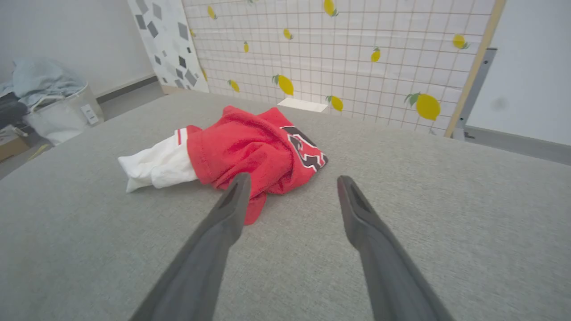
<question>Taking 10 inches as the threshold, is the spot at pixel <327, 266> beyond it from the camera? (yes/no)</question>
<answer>No</answer>
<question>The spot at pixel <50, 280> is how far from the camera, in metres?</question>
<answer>0.213 metres</answer>
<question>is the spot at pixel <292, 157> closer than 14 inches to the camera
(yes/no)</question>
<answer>Yes</answer>
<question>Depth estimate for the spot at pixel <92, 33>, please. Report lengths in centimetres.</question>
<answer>149.9 centimetres</answer>
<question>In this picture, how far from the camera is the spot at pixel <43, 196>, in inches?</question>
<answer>12.2 inches</answer>
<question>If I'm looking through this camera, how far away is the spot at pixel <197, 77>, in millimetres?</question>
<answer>1317 millimetres</answer>
